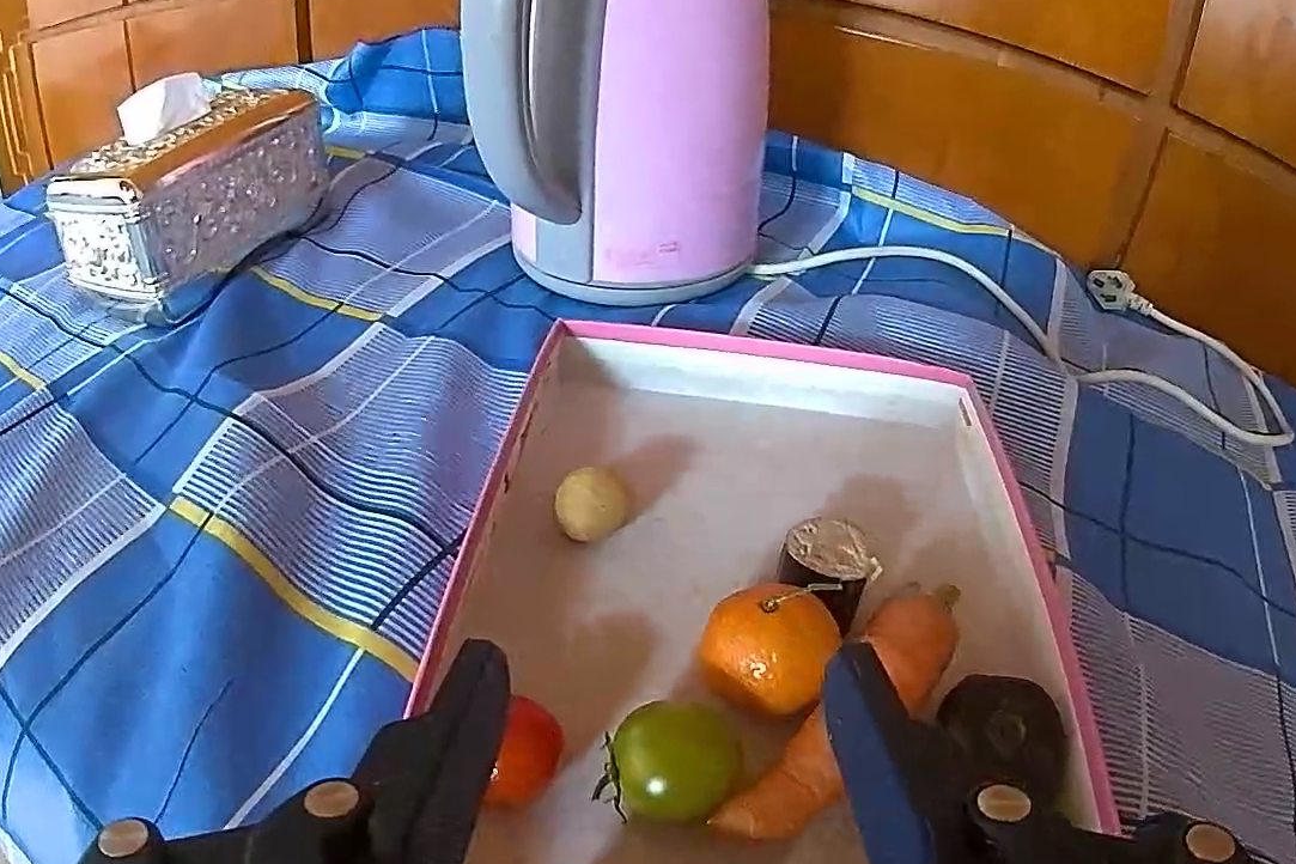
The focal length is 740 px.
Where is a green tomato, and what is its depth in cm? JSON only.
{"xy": [676, 760], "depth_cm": 17.0}
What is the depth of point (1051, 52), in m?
0.400
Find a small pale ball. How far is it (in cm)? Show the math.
Location: (592, 503)
Edges: (554, 518), (629, 488)
Apparent span = √((629 − 554)² + (518 − 488)²) = 81 px
Actual span ≈ 2.8 cm
Depth = focal length × actual span / apparent span = 740 × 2.8 / 81 = 25.6 cm
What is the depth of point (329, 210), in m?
0.464
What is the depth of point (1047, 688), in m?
0.203
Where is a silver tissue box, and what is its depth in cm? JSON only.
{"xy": [190, 204], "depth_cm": 33.9}
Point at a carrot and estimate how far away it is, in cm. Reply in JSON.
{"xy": [914, 633], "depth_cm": 20.5}
